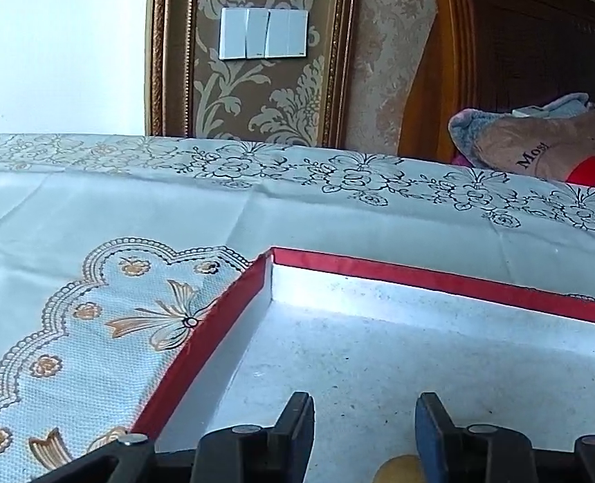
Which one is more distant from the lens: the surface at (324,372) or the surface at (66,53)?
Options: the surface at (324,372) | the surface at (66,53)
the surface at (66,53)
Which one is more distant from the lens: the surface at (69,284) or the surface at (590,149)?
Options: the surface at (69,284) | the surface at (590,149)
the surface at (590,149)
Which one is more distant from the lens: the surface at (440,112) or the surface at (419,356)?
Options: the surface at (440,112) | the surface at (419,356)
the surface at (440,112)
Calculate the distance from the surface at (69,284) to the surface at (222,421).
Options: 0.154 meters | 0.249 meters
0.154 meters
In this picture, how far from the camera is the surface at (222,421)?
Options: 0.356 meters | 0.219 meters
0.219 meters
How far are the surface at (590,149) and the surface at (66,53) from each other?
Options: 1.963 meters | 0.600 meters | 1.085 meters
1.085 meters
